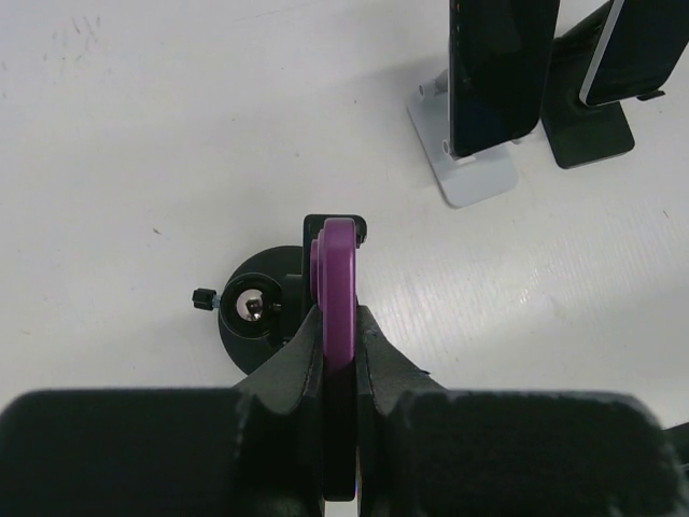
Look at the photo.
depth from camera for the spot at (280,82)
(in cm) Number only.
37.6
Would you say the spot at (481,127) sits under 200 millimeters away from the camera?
no
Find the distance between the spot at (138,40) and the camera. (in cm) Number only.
37.9
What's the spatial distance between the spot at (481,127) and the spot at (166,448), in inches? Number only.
12.3
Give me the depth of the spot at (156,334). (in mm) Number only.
343
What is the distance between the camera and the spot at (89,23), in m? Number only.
0.380
